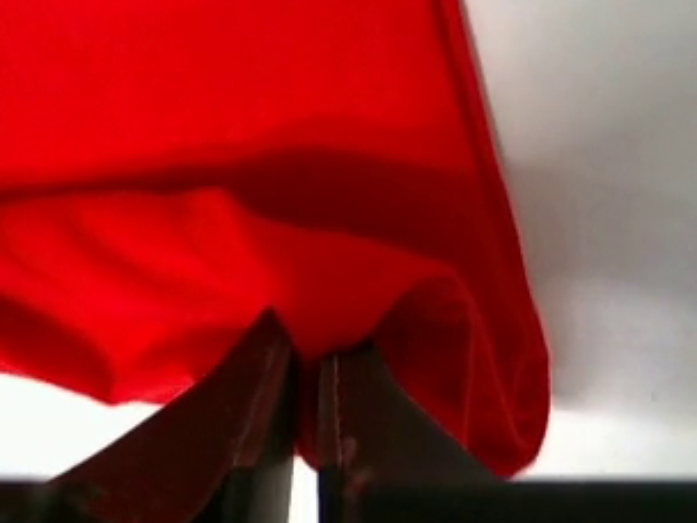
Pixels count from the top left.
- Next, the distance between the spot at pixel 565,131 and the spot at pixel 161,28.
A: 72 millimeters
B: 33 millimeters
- A: 72 millimeters
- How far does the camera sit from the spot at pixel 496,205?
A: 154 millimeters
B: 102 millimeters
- A: 154 millimeters
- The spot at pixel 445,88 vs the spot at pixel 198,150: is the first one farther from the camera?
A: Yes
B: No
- B: No
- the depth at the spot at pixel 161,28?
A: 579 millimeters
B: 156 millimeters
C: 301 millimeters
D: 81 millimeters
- B: 156 millimeters
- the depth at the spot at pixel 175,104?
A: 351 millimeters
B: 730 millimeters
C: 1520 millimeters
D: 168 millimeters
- D: 168 millimeters
